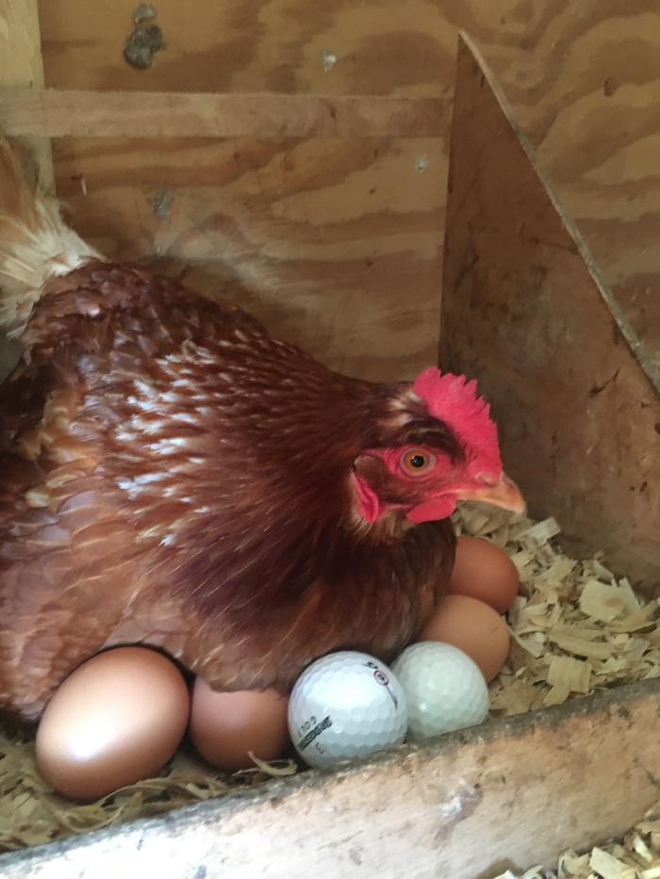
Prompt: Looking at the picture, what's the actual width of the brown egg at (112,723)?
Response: Close to 4.5 centimetres.

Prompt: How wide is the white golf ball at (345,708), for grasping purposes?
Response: Roughly 4.2 centimetres.

